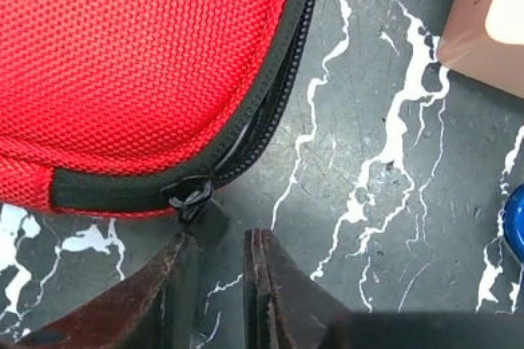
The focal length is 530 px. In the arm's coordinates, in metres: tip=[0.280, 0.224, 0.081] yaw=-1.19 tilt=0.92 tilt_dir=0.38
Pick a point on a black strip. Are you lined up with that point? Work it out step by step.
Black strip: at (76, 190)
Going straight down, the gripper lands at: (222, 227)
Error right in the image ≈ -0.035 m
Error up in the image ≈ 0.013 m
Image right, in the arm's axes = (cos(yaw), sin(yaw)) = (cos(-1.19), sin(-1.19)) = (0.372, -0.928)
Image up, in the arm's axes = (-sin(yaw), cos(yaw)) = (0.928, 0.372)
Move = error right × image right + error up × image up = -0.035 × (0.372, -0.928) + 0.013 × (0.928, 0.372) = (-0.001, 0.037) m
Target = tip + move = (0.280, 0.224) + (-0.001, 0.037) = (0.279, 0.261) m
Distance to move = √((-0.001)² + 0.037²) = 0.037 m
Lined up (within 0.02 m)? 0.037 ≥ 0.02, so no
